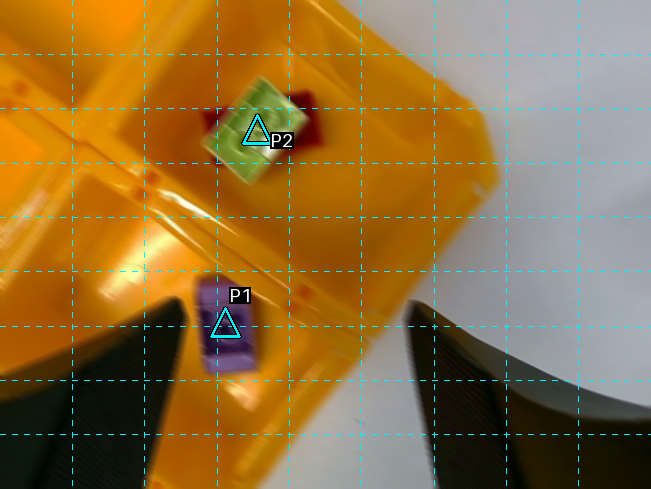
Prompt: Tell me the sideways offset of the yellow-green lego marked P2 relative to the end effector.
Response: Left by 2.4cm

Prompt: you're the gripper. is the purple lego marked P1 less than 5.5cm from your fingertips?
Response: Nope

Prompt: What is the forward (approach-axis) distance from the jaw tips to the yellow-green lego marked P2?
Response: Roughly 11.9cm

